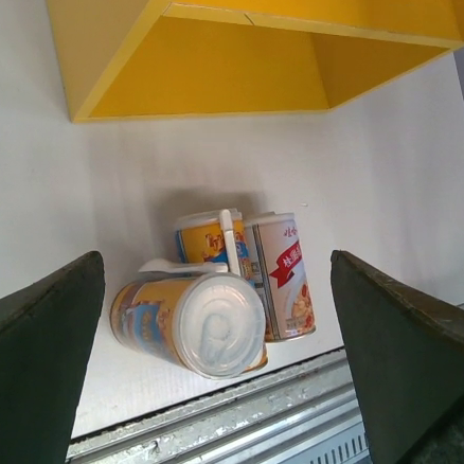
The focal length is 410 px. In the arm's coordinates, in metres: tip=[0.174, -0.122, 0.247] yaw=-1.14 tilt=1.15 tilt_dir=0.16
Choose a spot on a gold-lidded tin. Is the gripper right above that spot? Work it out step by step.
Gold-lidded tin: at (201, 323)
Spot straight below the gripper: (72, 281)
Error right in the picture ≈ 0.050 m
Error up in the picture ≈ -0.030 m
Picture right, in the arm's axes = (cos(yaw), sin(yaw)) = (cos(-1.14), sin(-1.14)) = (0.418, -0.909)
Picture up, in the arm's axes = (-sin(yaw), cos(yaw)) = (0.909, 0.418)
Move = error right · picture right + error up · picture up = 0.050 · (0.418, -0.909) + (-0.030) · (0.909, 0.418) = (-0.006, -0.058) m
Target = tip + move = (0.174, -0.122) + (-0.006, -0.058) = (0.168, -0.180) m
Length of the move = √((-0.006)² + (-0.058)²) = 0.058 m
Lined up (within 0.02 m)? 0.058 ≥ 0.02, so no
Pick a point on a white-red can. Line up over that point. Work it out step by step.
White-red can: at (272, 236)
Spot straight below the gripper: (72, 281)
Error right in the picture ≈ 0.171 m
Error up in the picture ≈ 0.042 m
Picture right, in the arm's axes = (cos(yaw), sin(yaw)) = (cos(-1.14), sin(-1.14)) = (0.418, -0.909)
Picture up, in the arm's axes = (-sin(yaw), cos(yaw)) = (0.909, 0.418)
Move = error right · picture right + error up · picture up = 0.171 · (0.418, -0.909) + 0.042 · (0.909, 0.418) = (0.110, -0.138) m
Target = tip + move = (0.174, -0.122) + (0.110, -0.138) = (0.284, -0.260) m
Length of the move = √(0.110² + (-0.138)²) = 0.176 m
Lined up to begin with (within 0.02 m)? 0.176 ≥ 0.02, so no
